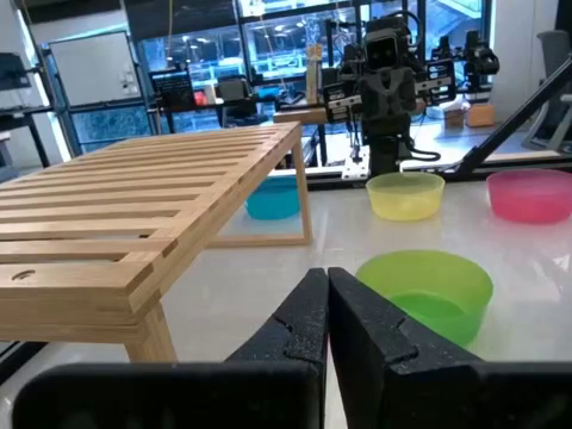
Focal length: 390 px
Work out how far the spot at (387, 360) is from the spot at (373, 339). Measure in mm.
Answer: 7 mm
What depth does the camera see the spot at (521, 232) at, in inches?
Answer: 19.5 in
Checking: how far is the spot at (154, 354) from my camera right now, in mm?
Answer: 161 mm
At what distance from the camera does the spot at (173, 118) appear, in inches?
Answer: 136.9 in
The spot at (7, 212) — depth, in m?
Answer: 0.272 m
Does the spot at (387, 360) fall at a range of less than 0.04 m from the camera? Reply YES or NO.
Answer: NO
